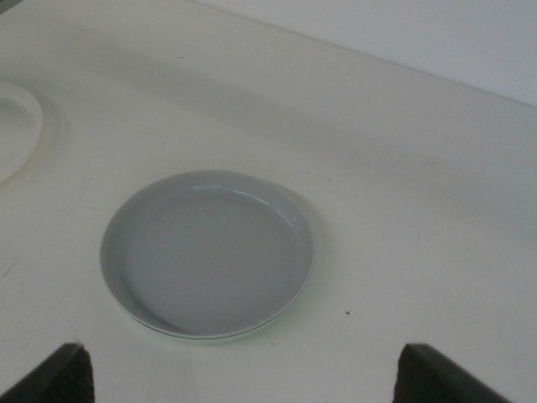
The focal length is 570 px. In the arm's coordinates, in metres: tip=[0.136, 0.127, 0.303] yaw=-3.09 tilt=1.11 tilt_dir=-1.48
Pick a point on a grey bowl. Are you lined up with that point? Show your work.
Grey bowl: at (213, 252)
Where the gripper would land if lowered vertically: below the picture
Gap right in the picture ~ -0.034 m
Gap up in the picture ~ 0.280 m
Picture right, in the arm's axes = (cos(yaw), sin(yaw)) = (cos(-3.09), sin(-3.09)) = (-0.999, -0.052)
Picture up, in the arm's axes = (-sin(yaw), cos(yaw)) = (0.052, -0.999)
Move = gap right * picture right + gap up * picture up = -0.034 * (-0.999, -0.052) + 0.280 * (0.052, -0.999) = (0.049, -0.278) m
New position = tip + move = (0.136, 0.127) + (0.049, -0.278) = (0.185, -0.151) m
Distance to move = sqrt(0.049**2 + (-0.278)**2) = 0.282 m
Lined up (within 0.02 m)? 0.282 >= 0.02, so no
